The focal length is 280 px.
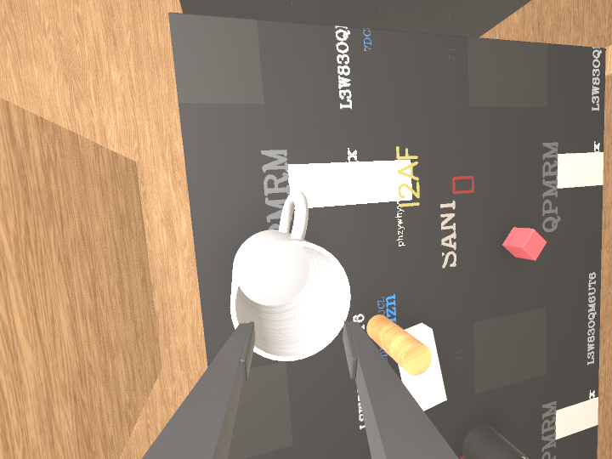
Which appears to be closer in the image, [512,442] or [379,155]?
[379,155]

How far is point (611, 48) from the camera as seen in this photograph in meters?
1.373

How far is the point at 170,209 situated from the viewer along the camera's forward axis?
99.9 centimetres

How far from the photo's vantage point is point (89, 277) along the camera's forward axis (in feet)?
1.976

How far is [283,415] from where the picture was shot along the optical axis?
299mm

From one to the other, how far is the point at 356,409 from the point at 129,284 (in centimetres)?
75.3

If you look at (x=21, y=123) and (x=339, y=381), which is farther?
(x=21, y=123)

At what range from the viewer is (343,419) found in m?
0.317

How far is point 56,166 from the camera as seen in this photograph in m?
0.526

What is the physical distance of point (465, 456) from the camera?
359 millimetres

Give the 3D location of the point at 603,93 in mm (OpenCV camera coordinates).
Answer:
(405, -184, 378)

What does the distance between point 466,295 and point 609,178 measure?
6.233 feet

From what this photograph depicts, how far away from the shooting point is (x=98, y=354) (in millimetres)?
606

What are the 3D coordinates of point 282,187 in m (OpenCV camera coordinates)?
(-0.024, -0.043, 0.282)

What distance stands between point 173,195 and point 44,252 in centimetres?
55.2

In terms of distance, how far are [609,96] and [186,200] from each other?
2.170 m

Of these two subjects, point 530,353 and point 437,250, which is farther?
point 530,353
